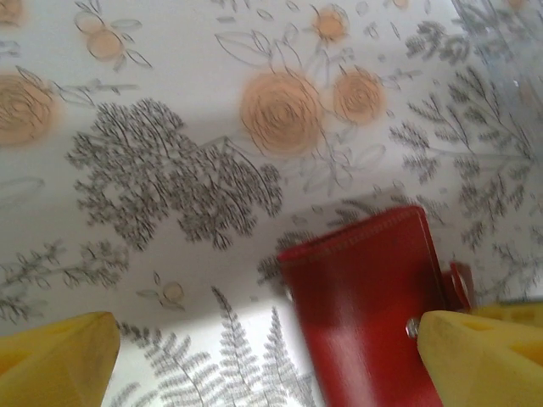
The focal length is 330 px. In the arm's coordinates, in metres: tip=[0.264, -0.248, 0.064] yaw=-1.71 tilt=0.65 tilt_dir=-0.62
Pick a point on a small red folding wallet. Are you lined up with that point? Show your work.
Small red folding wallet: pixel (366, 277)
Going straight down, the gripper lands at: (241, 297)
Gap right in the picture ≈ 0.048 m
Gap up in the picture ≈ 0.008 m
Picture right, in the arm's axes = (cos(yaw), sin(yaw)) = (cos(-1.71), sin(-1.71)) = (-0.139, -0.990)
Picture up, in the arm's axes = (-sin(yaw), cos(yaw)) = (0.990, -0.139)
Move = gap right × picture right + gap up × picture up = 0.048 × (-0.139, -0.990) + 0.008 × (0.990, -0.139) = (0.001, -0.049) m
New position = tip + move = (0.264, -0.248) + (0.001, -0.049) = (0.265, -0.297) m
Length of the move = √(0.001² + (-0.049)²) = 0.049 m
Lined up (within 0.02 m)? 0.049 ≥ 0.02, so no
